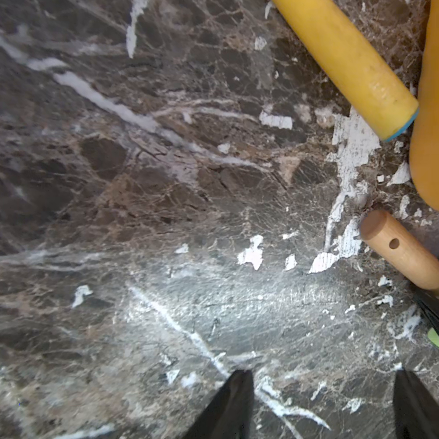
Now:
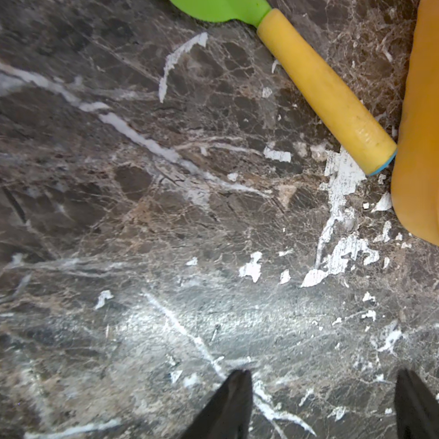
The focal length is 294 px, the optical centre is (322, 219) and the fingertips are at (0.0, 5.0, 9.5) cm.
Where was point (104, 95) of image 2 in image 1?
[57, 49]
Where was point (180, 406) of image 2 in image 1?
[180, 407]
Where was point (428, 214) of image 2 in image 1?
out of view
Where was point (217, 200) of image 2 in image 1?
[207, 177]
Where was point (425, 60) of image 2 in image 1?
out of view
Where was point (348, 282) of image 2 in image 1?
[361, 266]
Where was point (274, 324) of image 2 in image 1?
[280, 315]
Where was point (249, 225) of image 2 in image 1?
[246, 205]
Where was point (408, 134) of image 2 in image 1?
[429, 91]
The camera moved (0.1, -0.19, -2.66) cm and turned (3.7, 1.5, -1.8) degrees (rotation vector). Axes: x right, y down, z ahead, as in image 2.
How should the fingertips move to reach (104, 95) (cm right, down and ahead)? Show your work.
Match in image 1: (57, 49)
Lens distortion: small
Corrected for the turn = (57, 49) rotated by (-3.7, -1.5, 1.8) degrees = (58, 62)
Disparity in x = 58 - 104 = -46 px
Pixels from centre = 58 - 322 = -264 px
Depth = (focal length · move right - pixels from centre · move ahead) / disparity = (294 · 0.1 - (-264) · (-2.66)) / (-46) = (29.4 - 702.24) / (-46) = -672.84 / (-46) = 14.6 cm
Right of the camera ≈ -10.9 cm
Down from the camera ≈ -5.8 cm
From the fingertips = (right, down, depth) - fingertips = (-10.9, -5.8, 14.6) - (0.0, 5.0, 9.5) = (-10.9, -10.8, 5.1) cm
Between the fingers? no
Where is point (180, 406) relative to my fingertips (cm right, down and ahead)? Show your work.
Match in image 1: (180, 407)
Lens distortion: small
Corrected for the turn = (180, 407) rotated by (-3.7, -1.5, 1.8) degrees = (157, 433)
Disparity in y = 433 - 406 = 27 px
Pixels from centre = 433 - 219 = 214 px
Depth = (focal length · move down - pixels from centre · move ahead) / disparity = (294 · (-0.19) - 214 · (-2.66)) / 27 = (-55.86 - (-569.24)) / 27 = 513.38 / 27 = 19.0 cm
Right of the camera ≈ -9.2 cm
Down from the camera ≈ 11.3 cm
From the fingertips = (right, down, depth) - fingertips = (-9.2, 11.3, 19.0) - (0.0, 5.0, 9.5) = (-9.2, 6.3, 9.5) cm
Between the fingers? no
